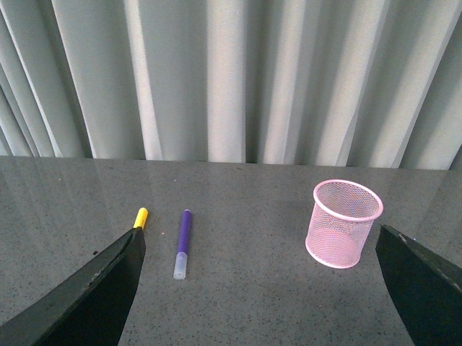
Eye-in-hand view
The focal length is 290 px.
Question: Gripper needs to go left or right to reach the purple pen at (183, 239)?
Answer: left

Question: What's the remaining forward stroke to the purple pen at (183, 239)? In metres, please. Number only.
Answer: 0.254

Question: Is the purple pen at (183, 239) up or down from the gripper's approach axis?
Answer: down

